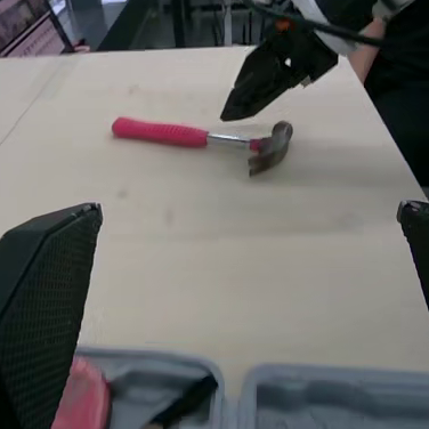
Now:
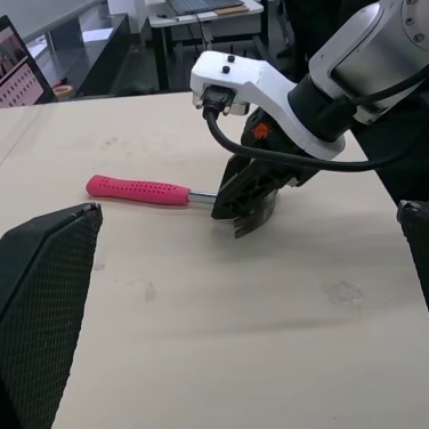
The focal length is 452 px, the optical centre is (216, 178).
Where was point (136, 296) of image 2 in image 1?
[157, 220]
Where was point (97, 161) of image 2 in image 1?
[121, 106]
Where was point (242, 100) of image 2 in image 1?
moved
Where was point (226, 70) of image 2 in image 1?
moved
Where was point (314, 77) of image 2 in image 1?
moved
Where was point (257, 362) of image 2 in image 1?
[265, 276]
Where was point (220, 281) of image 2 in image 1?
[234, 211]
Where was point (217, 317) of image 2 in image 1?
[230, 240]
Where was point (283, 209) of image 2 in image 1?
[295, 153]
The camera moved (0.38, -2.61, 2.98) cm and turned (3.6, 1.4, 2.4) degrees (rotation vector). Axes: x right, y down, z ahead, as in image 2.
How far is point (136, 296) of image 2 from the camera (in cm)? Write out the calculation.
Match in image 1: (157, 220)
Lens distortion: small
Without the rotation = (157, 220) rotated by (-3.6, -1.4, -2.4) degrees = (148, 252)
Shift in y = 252 - 296 = -44 px
Pixels from centre = 252 - 178 = 74 px
Depth = (focal length · move down - pixels from centre · move ahead) / shift = (452 · (-2.61) - 74 · 2.98) / (-44) = (-1179.72 - 220.52) / (-44) = -1400.24 / (-44) = 31.8 cm
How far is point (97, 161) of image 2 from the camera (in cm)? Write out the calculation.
Match in image 1: (121, 106)
Lens distortion: small
Without the rotation = (121, 106) rotated by (-3.6, -1.4, -2.4) degrees = (108, 139)
Shift in y = 139 - 161 = -22 px
Pixels from centre = 139 - 178 = -39 px
Depth = (focal length · move down - pixels from centre · move ahead) / shift = (452 · (-2.61) - (-39) · 2.98) / (-22) = (-1179.72 - (-116.22)) / (-22) = -1063.5 / (-22) = 48.3 cm
